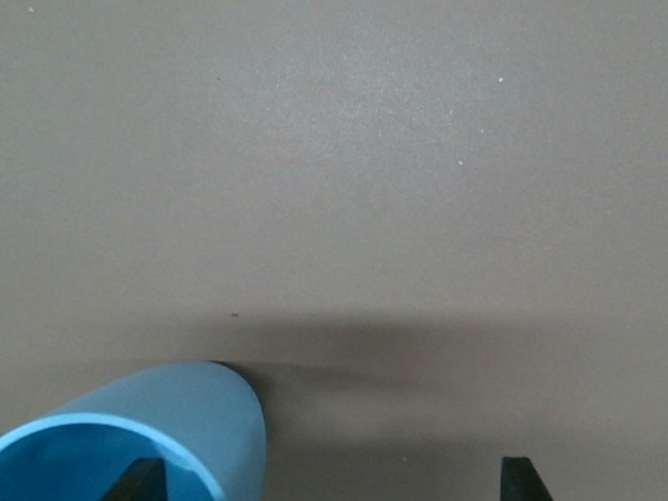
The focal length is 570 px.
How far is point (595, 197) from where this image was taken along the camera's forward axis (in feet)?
0.757

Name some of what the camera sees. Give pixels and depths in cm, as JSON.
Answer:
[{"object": "blue cup", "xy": [208, 429], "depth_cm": 17.3}]

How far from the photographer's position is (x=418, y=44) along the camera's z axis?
0.750 feet

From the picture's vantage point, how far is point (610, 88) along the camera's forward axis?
226 mm

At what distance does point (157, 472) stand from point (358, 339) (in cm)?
11.1

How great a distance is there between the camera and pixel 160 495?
14.9 centimetres

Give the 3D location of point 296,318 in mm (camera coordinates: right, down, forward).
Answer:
(-15, 29, 242)

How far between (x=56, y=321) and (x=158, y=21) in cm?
13.2

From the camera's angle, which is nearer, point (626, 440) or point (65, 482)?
point (65, 482)

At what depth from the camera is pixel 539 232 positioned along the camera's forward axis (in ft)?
0.765

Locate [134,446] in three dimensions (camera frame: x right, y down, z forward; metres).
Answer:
(-0.078, 0.077, 0.226)

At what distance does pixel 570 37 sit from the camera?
0.225m

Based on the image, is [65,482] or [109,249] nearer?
[65,482]

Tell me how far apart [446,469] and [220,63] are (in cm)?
19.7

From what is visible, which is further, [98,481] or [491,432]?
[491,432]

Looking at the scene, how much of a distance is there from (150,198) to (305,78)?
0.266 ft

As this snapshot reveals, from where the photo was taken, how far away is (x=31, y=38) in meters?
0.237

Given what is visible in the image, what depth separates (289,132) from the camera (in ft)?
0.770
